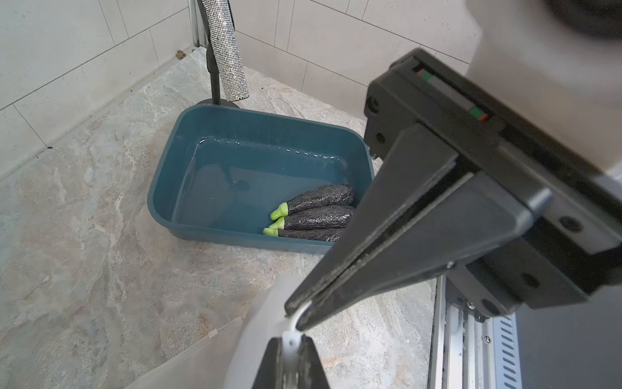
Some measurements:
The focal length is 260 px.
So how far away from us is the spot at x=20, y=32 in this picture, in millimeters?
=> 354 millimeters.
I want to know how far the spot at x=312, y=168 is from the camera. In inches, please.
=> 21.0 inches.
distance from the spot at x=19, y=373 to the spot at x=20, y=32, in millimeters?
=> 429 millimeters.
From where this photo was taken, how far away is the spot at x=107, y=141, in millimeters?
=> 451 millimeters.
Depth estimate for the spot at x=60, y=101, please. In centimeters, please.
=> 43.6 centimeters.
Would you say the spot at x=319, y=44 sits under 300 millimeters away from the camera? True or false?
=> False.
